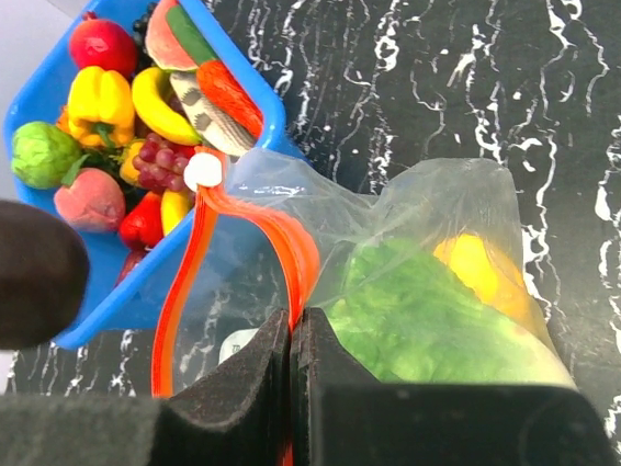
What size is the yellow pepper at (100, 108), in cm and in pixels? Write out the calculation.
Physical span ≈ 8.7 cm
Endpoints: (100, 68), (100, 146)
Apparent span = 146 - 68 = 78 px
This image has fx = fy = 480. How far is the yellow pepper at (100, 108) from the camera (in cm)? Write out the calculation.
Distance from the camera = focal length · physical span / apparent span = 480 · 8.7 / 78 = 53.5 cm
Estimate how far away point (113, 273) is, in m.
0.551
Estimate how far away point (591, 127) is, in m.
0.370
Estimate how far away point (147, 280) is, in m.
0.412
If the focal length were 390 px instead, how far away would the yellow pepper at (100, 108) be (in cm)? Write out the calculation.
Distance from the camera = focal length · physical span / apparent span = 390 · 8.7 / 78 = 43.5 cm
